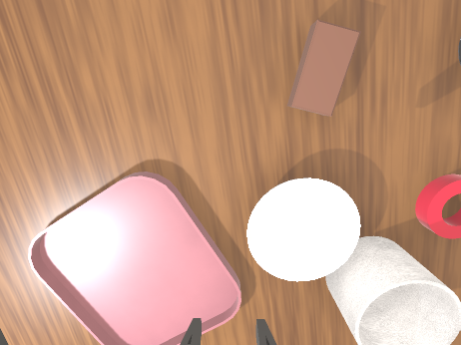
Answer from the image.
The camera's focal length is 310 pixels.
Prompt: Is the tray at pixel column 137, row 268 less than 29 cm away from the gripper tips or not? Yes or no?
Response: yes

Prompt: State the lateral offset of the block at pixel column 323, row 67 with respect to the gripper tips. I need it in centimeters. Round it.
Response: right by 7 cm

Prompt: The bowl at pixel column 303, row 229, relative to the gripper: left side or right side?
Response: right

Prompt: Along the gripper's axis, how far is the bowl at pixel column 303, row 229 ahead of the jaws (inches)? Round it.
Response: 6 in

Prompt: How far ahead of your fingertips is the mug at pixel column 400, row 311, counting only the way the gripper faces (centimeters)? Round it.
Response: 12 cm

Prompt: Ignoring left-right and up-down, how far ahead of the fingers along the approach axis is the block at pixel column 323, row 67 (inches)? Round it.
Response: 5 in

